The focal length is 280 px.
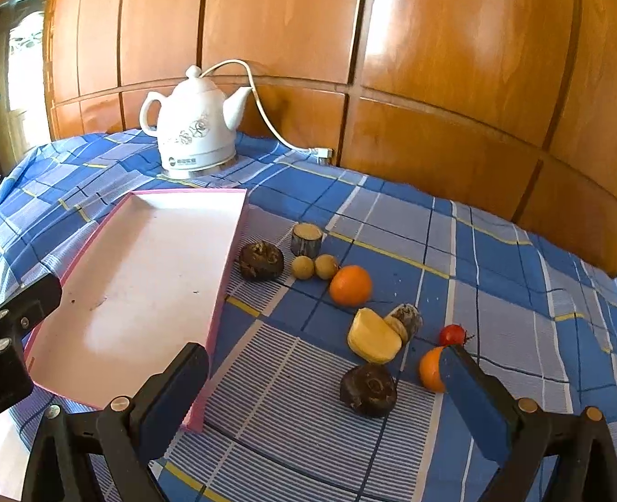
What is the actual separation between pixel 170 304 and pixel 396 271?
0.247 m

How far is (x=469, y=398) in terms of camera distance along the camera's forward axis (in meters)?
0.073

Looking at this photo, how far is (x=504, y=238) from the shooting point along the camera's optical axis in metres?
0.398

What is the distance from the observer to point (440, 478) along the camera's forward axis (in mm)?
136

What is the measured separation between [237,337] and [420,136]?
0.451 metres

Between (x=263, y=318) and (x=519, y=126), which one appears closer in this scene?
(x=263, y=318)

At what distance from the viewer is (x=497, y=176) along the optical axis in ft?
1.407

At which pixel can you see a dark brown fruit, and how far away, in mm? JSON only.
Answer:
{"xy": [368, 390], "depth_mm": 177}

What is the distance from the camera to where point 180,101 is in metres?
0.388

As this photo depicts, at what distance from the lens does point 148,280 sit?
0.261 m

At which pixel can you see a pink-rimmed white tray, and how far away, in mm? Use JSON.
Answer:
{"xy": [229, 254], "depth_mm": 266}

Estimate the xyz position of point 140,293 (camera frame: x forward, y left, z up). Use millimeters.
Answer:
(246, 171, -42)

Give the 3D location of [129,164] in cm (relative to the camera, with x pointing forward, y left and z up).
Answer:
(47.9, 37.4, 18.2)

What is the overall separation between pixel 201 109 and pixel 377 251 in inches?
14.01

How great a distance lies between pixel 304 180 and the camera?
0.463m

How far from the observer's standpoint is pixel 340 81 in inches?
17.92

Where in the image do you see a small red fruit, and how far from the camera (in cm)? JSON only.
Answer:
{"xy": [452, 334], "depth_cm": 22.7}

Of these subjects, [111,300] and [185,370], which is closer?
[185,370]

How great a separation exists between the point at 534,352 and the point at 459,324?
10.8 centimetres

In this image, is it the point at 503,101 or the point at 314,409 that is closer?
the point at 314,409

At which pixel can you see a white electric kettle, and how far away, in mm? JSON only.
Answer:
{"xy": [194, 129], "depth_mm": 403}
